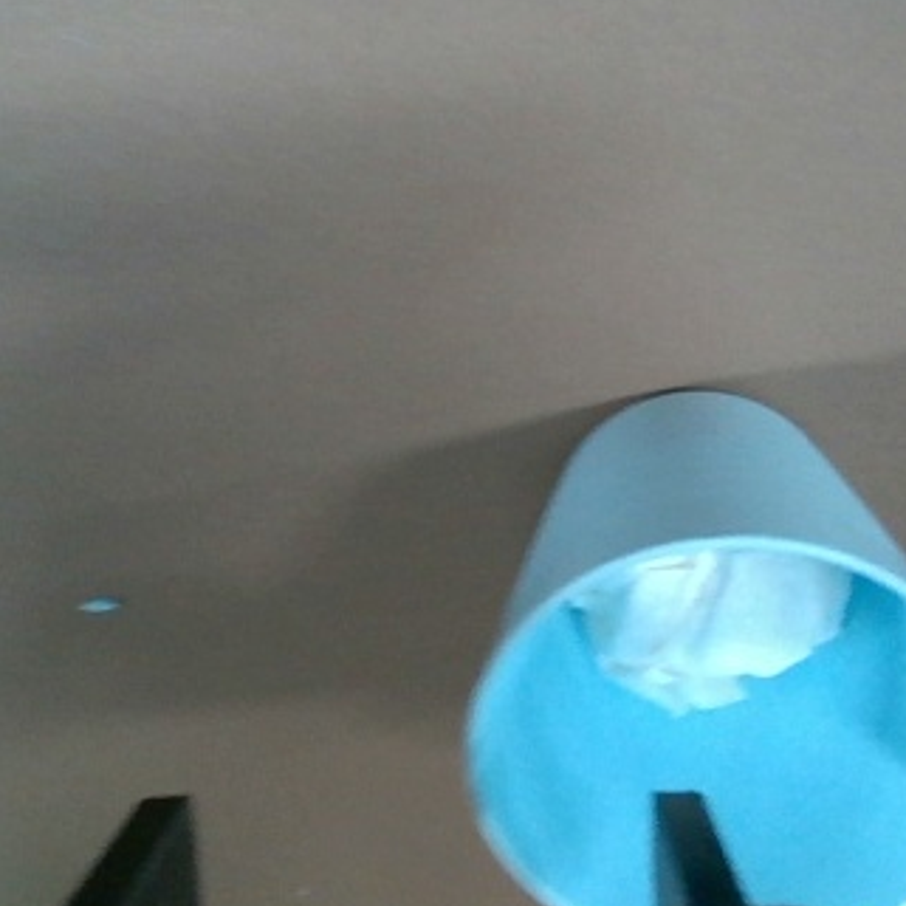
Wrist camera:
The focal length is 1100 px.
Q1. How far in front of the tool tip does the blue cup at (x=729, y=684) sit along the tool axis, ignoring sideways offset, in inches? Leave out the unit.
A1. 2.0

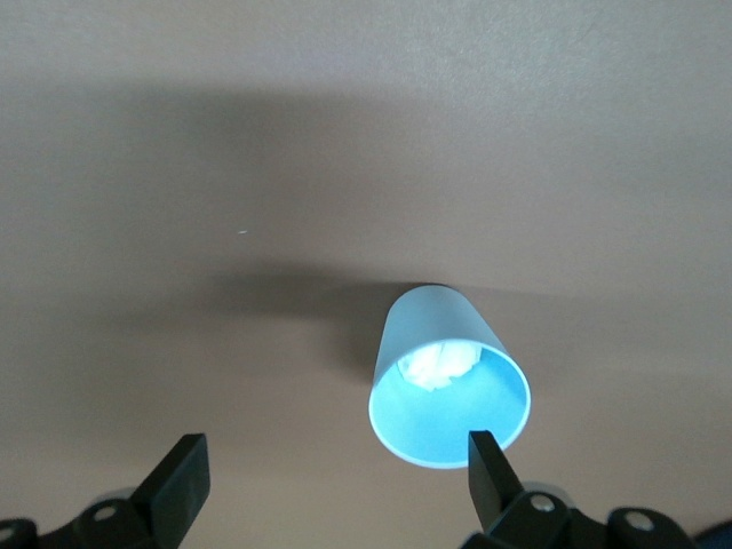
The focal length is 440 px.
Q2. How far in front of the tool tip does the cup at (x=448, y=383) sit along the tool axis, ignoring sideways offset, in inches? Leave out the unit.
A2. 4.0

